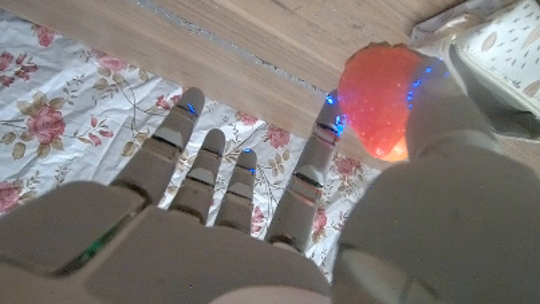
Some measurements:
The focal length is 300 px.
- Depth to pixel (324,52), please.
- 326 mm.
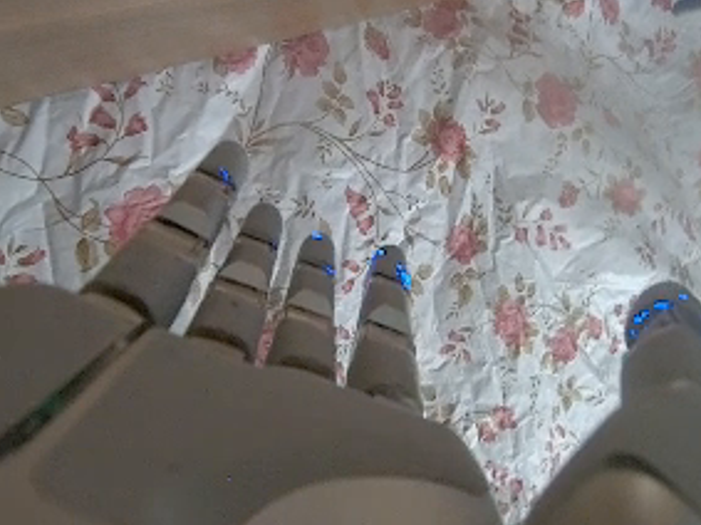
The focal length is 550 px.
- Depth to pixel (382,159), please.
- 667 mm.
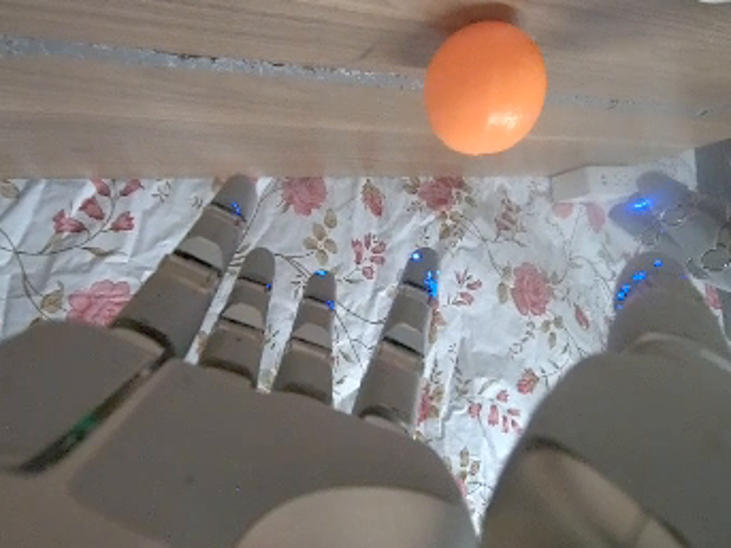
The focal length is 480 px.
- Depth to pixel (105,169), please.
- 466 mm.
